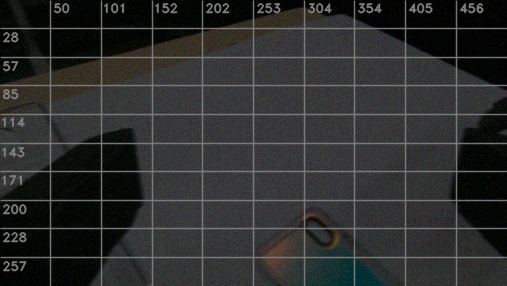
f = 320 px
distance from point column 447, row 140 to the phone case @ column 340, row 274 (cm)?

Measured in 3D, the distance from point column 447, row 140 to the phone case @ column 340, row 274 is 23.9cm.

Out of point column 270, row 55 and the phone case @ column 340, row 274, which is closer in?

Of point column 270, row 55 and the phone case @ column 340, row 274, the lower depth value goes to the phone case @ column 340, row 274.

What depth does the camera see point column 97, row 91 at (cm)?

Measured from the camera, point column 97, row 91 is 39.7cm away.

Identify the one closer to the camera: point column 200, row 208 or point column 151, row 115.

Measured from the camera, the closer of point column 200, row 208 and point column 151, row 115 is point column 200, row 208.

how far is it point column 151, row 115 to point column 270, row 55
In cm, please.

The estimated distance from point column 270, row 55 to point column 151, row 115 is 21.0cm.

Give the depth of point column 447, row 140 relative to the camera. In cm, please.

Point column 447, row 140 has a depth from the camera of 38.0cm.

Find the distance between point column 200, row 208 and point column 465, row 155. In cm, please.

Going straight from point column 200, row 208 to point column 465, row 155 covers 23.5cm.

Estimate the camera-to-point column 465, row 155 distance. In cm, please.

The camera is separated from point column 465, row 155 by 8.3cm.

